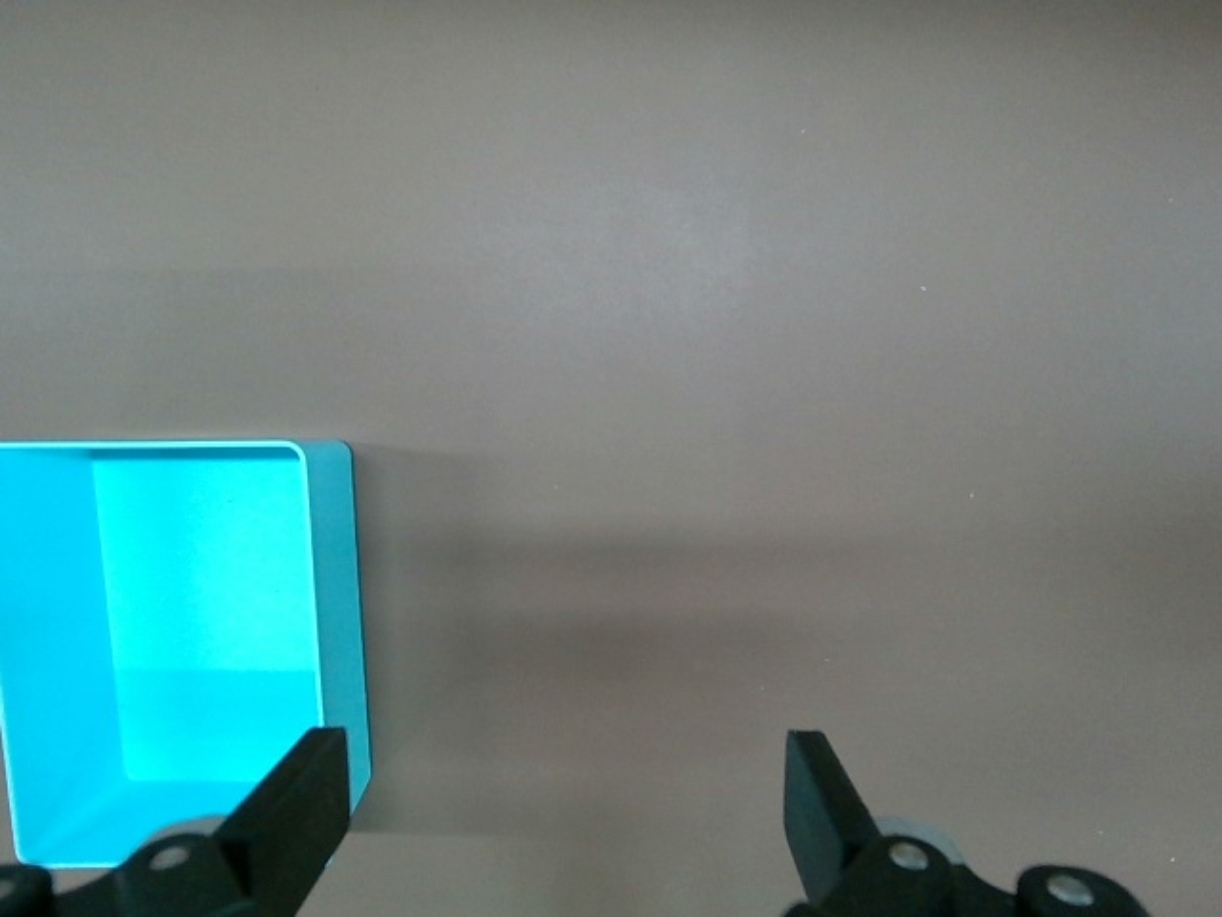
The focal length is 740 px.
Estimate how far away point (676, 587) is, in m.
0.611
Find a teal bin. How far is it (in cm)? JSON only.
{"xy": [180, 591], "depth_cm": 62.1}
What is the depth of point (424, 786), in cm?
64.8
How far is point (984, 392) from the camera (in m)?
0.576
